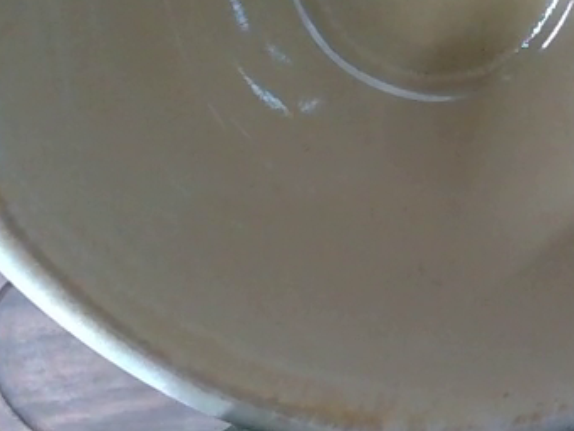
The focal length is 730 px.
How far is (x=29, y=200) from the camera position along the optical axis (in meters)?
0.089

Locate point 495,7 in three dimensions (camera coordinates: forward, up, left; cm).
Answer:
(13.4, 4.0, -4.0)

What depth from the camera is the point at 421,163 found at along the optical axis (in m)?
0.122

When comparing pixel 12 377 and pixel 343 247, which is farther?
pixel 12 377

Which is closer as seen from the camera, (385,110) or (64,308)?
(64,308)

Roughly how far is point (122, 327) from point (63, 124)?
0.028 metres

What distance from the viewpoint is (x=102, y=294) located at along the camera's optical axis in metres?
0.087

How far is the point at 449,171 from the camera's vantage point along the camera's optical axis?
0.392 feet

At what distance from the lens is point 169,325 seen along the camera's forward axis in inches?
3.43

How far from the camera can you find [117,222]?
96 millimetres

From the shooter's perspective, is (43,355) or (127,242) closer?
(127,242)

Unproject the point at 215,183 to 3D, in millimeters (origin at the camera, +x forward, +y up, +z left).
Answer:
(108, 5, 9)

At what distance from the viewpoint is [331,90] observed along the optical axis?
13.4cm

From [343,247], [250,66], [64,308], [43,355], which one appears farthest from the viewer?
[43,355]

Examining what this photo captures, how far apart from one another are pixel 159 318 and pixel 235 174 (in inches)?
1.16

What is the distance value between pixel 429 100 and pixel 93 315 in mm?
77

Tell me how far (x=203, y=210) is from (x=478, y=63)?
0.065m

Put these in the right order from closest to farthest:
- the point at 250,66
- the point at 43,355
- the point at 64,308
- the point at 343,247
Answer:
the point at 64,308 < the point at 343,247 < the point at 250,66 < the point at 43,355

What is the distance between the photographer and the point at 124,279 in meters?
0.090

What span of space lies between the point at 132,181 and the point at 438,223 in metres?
0.043

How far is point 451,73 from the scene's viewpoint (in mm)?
139

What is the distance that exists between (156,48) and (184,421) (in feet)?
0.411

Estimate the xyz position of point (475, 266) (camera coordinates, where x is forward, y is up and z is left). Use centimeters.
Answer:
(9.9, -0.7, -2.6)
